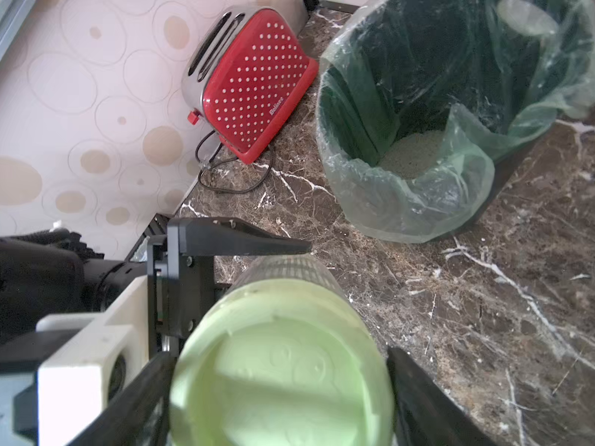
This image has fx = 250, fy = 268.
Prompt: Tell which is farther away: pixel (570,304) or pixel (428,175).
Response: Pixel (570,304)

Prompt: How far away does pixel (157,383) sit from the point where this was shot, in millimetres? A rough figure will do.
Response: Around 79 mm

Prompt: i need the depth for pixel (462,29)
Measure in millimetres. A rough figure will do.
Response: Around 266 mm

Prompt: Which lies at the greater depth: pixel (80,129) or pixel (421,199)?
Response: Pixel (80,129)

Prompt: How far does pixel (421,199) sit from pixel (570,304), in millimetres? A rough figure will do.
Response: Around 302 mm

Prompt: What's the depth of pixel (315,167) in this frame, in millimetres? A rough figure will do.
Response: Around 541 mm

